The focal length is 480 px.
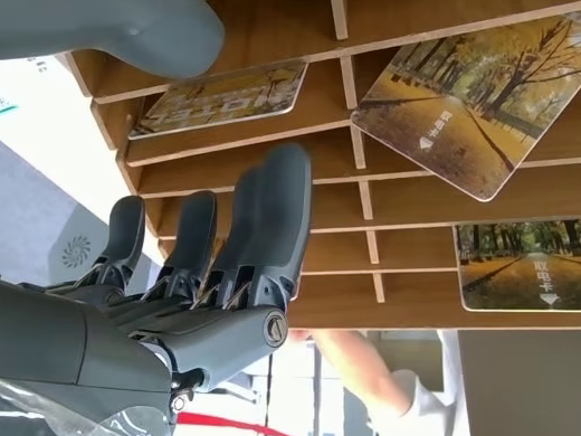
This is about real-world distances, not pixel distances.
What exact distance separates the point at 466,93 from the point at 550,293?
0.073 m

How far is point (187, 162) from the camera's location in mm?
219

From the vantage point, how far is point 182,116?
157 mm

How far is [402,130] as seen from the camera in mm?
168

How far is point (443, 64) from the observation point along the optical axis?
0.554 ft

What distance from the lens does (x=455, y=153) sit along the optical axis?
0.530 ft

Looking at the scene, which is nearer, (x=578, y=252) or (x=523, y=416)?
(x=578, y=252)

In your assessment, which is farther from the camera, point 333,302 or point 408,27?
point 333,302

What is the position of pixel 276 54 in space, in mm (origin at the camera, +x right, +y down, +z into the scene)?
(-5, -57, 170)

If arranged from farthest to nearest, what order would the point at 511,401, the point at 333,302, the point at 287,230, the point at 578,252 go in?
1. the point at 511,401
2. the point at 333,302
3. the point at 578,252
4. the point at 287,230

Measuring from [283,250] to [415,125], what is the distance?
0.214 ft

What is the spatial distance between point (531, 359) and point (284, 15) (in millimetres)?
279

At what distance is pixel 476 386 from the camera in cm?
32.8

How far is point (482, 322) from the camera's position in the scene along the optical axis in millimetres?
226

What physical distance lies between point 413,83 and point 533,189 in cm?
6.6

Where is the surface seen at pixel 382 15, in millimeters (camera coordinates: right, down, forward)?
(30, -67, 164)

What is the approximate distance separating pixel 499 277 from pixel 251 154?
0.108m

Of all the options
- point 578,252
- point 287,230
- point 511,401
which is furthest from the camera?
point 511,401

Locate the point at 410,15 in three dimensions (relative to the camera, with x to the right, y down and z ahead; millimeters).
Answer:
(38, -65, 160)

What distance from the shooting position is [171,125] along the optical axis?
153mm

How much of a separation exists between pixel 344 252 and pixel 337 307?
3.5 centimetres

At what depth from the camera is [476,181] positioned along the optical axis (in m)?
0.158
